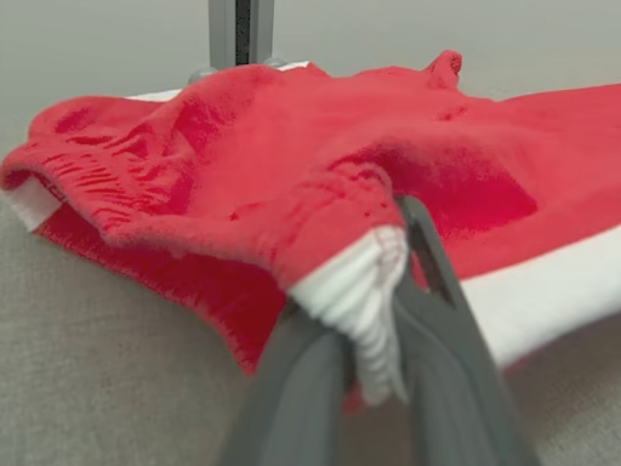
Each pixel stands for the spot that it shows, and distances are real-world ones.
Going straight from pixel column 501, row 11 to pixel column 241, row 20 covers 34 centimetres.
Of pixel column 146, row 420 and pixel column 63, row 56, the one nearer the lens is pixel column 146, row 420.
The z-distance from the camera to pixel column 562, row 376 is 19 centimetres.
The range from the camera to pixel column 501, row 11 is 76 centimetres.
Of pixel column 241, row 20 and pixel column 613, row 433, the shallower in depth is pixel column 613, row 433.
